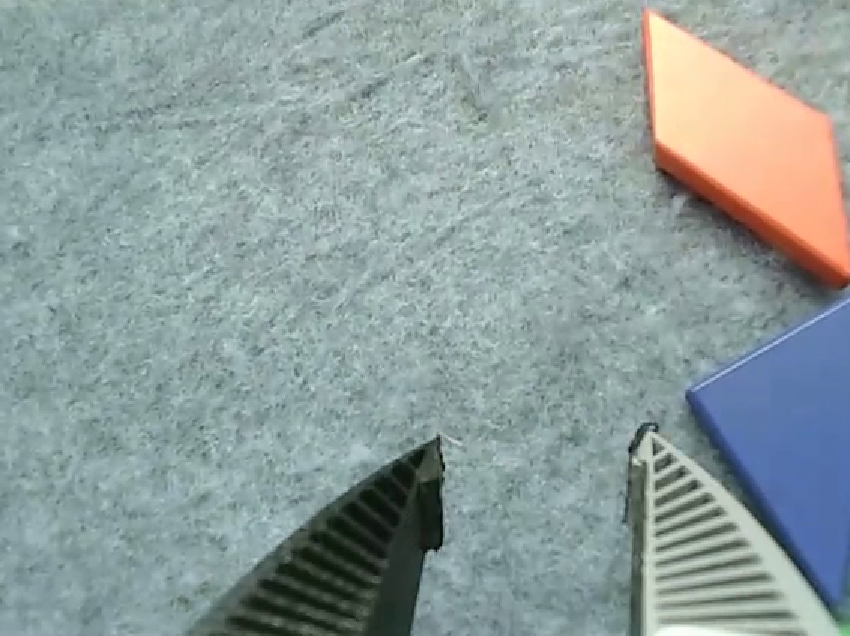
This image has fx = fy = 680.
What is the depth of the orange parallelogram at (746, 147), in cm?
13.5
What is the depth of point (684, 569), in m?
0.090
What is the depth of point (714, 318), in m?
0.145
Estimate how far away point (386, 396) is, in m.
0.158
